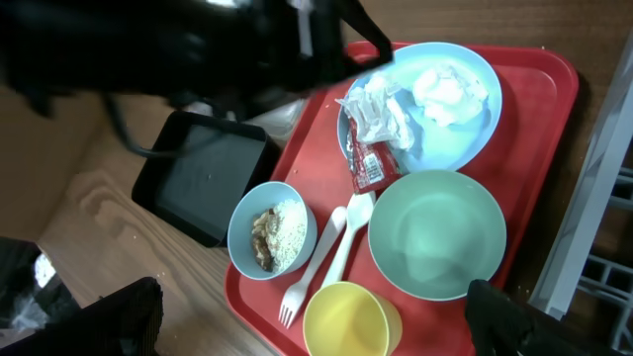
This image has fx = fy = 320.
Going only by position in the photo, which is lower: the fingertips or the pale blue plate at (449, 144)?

the fingertips

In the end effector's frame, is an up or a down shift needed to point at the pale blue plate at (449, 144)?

down

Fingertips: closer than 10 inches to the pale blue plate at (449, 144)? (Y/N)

N

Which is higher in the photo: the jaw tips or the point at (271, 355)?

the jaw tips

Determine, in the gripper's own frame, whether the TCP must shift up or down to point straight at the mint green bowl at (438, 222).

down

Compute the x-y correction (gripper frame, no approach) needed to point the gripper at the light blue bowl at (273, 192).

2.1 inches to the left, 4.7 inches down

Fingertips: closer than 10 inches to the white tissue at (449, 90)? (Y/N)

N

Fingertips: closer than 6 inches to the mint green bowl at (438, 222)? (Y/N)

N

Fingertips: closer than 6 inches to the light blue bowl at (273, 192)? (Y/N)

N

